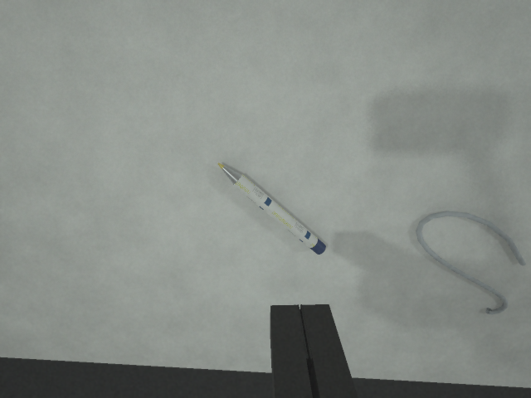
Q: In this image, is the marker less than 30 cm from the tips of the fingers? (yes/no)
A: yes
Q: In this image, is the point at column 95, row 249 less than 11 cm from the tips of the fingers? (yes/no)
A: no
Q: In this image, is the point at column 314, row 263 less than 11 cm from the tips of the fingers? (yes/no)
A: no
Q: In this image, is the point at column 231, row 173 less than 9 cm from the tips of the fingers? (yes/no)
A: no
